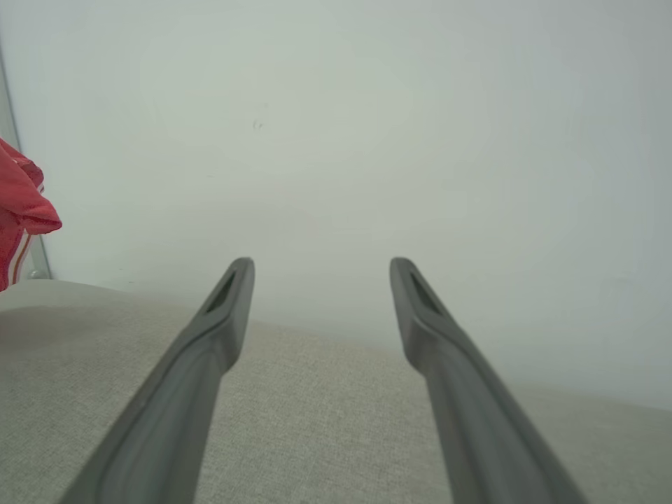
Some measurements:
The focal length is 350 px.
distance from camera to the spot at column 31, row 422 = 25.0 centimetres
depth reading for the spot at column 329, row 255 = 58.2 centimetres
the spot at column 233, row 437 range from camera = 25.7 centimetres
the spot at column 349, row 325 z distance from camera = 60.6 centimetres
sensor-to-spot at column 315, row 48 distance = 49.8 centimetres
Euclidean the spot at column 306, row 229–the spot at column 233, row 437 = 37.3 centimetres
